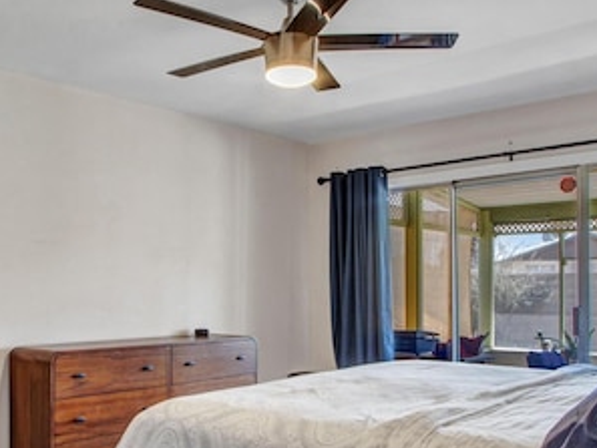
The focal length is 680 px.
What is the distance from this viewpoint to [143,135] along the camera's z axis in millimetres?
4443

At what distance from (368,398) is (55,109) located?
8.60ft

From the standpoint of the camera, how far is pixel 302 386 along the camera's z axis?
2736 millimetres

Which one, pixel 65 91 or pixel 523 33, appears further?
pixel 65 91

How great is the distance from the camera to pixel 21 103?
12.5 ft

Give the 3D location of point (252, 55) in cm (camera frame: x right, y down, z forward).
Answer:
(-19, -66, 272)

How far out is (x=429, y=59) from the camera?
3684 millimetres

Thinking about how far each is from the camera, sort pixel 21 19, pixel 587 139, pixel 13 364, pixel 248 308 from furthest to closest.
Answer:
pixel 248 308
pixel 587 139
pixel 13 364
pixel 21 19

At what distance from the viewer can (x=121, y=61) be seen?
3.62 m

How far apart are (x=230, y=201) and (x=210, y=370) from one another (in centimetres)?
140

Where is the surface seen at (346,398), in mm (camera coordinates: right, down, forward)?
(176, 650, 2468)

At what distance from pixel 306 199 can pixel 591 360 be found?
2475 millimetres

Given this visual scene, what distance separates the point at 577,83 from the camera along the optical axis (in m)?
4.13

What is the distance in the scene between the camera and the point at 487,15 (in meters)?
3.11

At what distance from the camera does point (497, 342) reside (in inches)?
201

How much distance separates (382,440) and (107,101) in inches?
123

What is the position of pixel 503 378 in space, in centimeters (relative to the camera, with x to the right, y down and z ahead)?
(91, 69, 301)

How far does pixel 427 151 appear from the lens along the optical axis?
502 centimetres

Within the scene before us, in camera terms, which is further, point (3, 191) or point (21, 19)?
point (3, 191)

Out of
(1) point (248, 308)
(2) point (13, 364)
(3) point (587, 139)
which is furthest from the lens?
(1) point (248, 308)

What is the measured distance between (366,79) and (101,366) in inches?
87.0

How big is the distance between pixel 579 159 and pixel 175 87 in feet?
8.23

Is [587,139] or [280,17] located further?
[587,139]
